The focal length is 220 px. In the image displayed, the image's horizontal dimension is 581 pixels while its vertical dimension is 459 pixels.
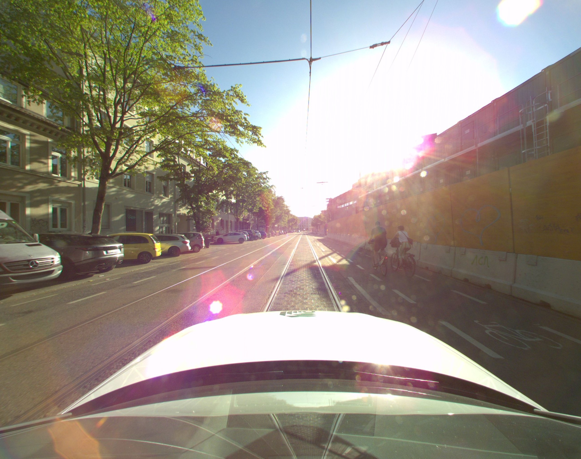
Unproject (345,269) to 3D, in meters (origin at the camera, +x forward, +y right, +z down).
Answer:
(8.40, 1.96, 1.57)

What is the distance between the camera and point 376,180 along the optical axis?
2582cm

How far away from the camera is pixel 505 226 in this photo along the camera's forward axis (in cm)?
532

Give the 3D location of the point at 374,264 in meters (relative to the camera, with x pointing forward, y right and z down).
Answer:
(8.56, 3.16, 1.41)

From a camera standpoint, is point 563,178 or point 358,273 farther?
point 358,273

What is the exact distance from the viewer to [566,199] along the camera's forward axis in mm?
4047

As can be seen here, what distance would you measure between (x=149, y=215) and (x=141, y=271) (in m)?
13.7

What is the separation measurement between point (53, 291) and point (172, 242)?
8.28m

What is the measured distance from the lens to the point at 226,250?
18989mm

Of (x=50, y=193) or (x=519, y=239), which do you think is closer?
(x=519, y=239)

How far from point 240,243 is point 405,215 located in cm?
2222

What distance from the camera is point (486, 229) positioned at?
5.89m

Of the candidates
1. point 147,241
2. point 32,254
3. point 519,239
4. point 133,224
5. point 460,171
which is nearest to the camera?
point 519,239

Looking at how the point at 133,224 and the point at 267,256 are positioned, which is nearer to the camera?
the point at 267,256

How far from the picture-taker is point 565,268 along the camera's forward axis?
162 inches

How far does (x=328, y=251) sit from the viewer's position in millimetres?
15333

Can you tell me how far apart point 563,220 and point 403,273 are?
4156 mm

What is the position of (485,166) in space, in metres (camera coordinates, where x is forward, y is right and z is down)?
(13.29, 11.65, -3.71)

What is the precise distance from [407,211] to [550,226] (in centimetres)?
587

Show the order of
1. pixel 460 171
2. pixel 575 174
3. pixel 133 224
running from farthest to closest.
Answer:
pixel 133 224 → pixel 460 171 → pixel 575 174

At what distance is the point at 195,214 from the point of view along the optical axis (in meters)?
19.0

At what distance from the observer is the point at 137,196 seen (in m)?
18.8

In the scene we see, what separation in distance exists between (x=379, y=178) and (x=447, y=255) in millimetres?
22235
